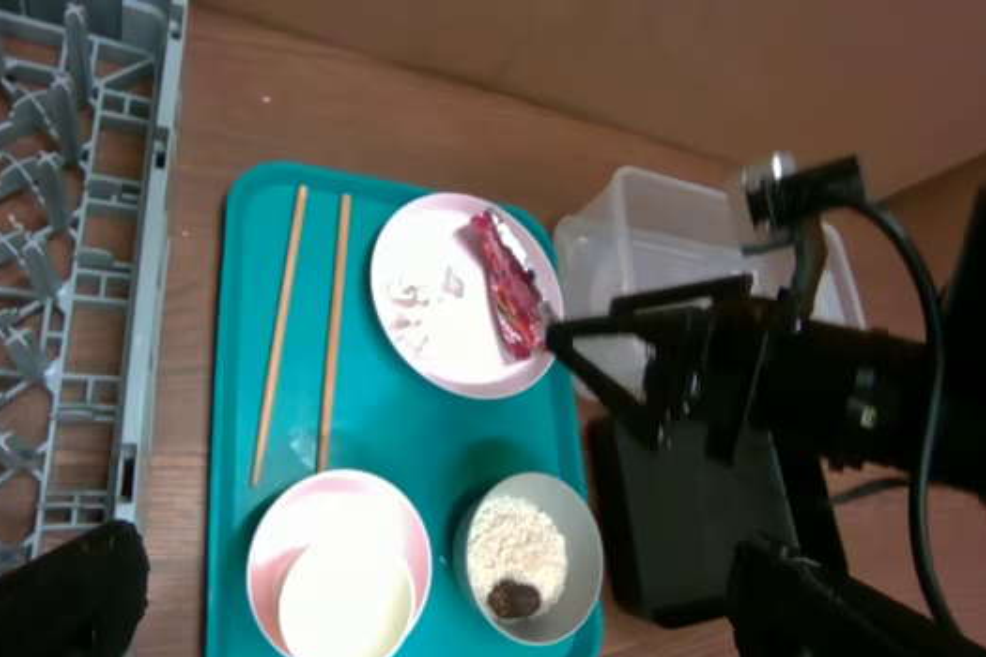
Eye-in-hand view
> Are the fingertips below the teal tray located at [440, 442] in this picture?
yes
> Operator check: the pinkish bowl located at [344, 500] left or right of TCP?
left
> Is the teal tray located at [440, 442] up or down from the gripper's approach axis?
down
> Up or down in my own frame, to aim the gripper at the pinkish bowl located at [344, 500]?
down
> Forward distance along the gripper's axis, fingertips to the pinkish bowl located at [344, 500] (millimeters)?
247 mm
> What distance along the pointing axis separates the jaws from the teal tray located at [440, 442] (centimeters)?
33.2 cm
